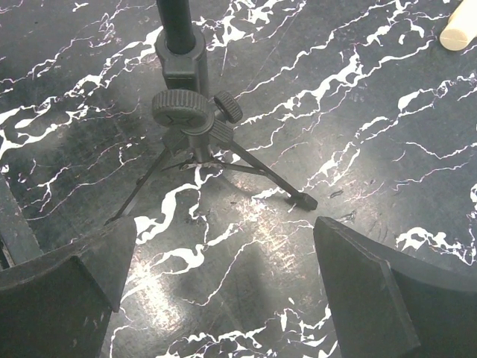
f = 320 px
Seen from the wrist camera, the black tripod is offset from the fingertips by 1.1 centimeters left.
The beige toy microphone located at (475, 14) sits 31.4 centimeters from the gripper's fingertips.
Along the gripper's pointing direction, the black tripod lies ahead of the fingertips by 1.5 centimeters.
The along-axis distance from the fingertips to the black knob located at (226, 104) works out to 8.1 centimeters.
